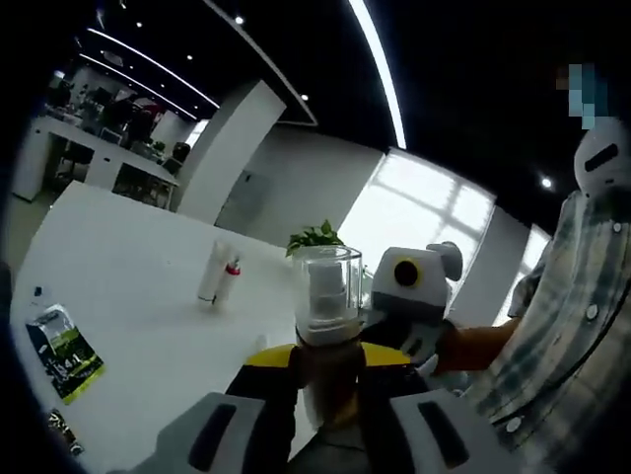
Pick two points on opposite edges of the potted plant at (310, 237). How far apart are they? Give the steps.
Physical size ≈ 31.6 cm
Edge pixels: (289, 241), (337, 232)
Size in the image = √((337 - 289)² + (241 - 232)²) = 49 px
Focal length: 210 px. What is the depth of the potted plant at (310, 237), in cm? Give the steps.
Depth = focal length × physical size / size in the image = 210 × 31.6 / 49 = 135.4 cm
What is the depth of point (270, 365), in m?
0.084
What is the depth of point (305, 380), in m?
0.094
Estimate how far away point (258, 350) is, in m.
0.431
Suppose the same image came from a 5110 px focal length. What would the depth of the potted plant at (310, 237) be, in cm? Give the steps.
Depth = focal length × physical size / size in the image = 5110 × 31.6 / 49 = 3295.4 cm
